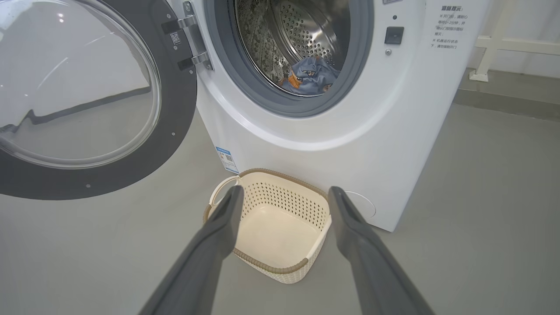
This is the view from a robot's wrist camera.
Give me the depth of the surface at (496, 294). Give it in millimetres. -> The depth is 443 mm.
Where in the image do you see the basket, and how far from the camera (in millimetres)? If it isn't there, say 'skip'. -> (314, 205), 568 mm
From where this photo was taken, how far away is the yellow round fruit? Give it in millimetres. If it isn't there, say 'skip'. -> skip
